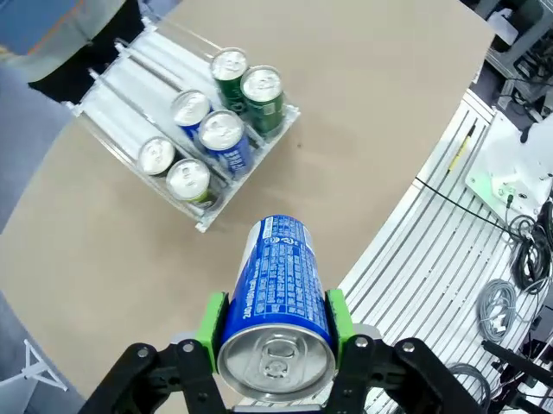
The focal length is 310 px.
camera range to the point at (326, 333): 11.3cm
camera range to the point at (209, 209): 44.6cm
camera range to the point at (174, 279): 47.4cm
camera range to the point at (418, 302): 59.4cm
